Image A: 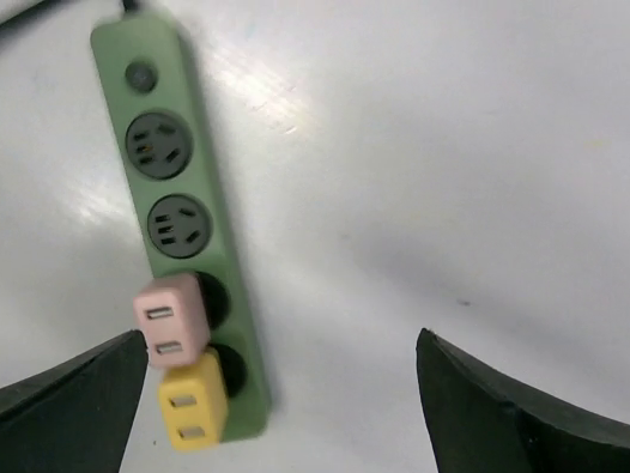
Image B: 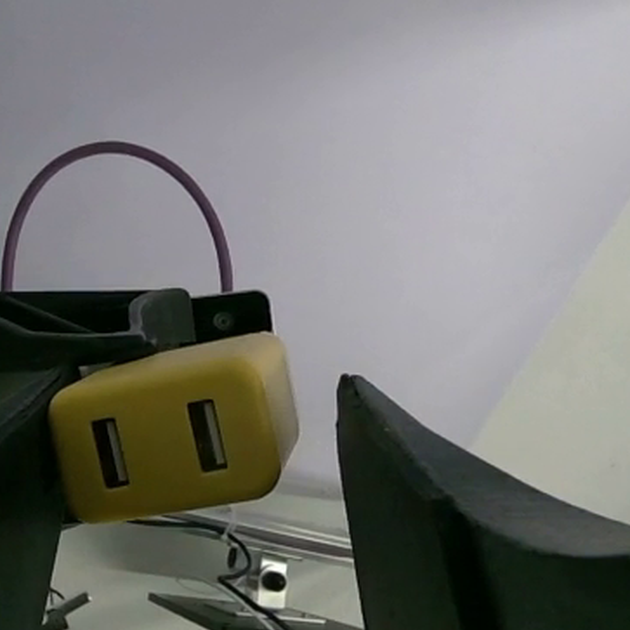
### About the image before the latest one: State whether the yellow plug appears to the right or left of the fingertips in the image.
left

